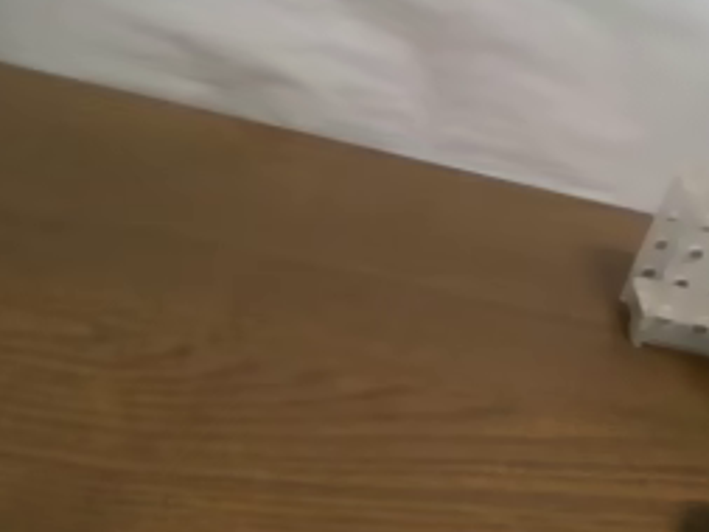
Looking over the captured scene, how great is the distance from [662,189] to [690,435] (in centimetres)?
26.0

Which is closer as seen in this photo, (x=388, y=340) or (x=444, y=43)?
(x=388, y=340)

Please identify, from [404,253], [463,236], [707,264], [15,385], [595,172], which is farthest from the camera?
[595,172]

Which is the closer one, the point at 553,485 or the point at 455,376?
the point at 553,485

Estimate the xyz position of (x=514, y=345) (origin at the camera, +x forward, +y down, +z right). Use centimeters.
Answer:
(46.5, 4.1, 8.3)

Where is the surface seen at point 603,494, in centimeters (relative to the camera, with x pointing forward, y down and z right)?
(38.3, 9.8, 10.7)

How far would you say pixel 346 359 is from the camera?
16.73 inches

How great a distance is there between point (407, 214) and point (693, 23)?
0.755 ft

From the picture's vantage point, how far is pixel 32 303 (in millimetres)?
410

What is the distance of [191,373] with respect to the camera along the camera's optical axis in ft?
1.291

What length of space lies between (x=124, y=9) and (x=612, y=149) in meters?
0.343

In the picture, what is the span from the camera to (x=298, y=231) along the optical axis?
516 mm

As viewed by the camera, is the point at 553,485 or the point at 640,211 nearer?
the point at 553,485

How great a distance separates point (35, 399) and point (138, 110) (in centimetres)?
28.9

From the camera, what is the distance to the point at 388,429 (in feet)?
1.279

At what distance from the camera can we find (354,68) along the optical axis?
0.611 meters

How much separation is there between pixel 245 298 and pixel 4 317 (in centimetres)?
10.9

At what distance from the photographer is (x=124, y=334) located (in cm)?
40.7

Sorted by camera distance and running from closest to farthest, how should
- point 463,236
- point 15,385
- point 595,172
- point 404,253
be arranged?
1. point 15,385
2. point 404,253
3. point 463,236
4. point 595,172

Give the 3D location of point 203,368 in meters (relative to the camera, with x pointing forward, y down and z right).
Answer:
(0.398, 0.044, -0.065)

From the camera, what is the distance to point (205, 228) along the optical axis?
49.7 cm

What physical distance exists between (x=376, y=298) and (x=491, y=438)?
109 millimetres

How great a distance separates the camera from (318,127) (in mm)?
634
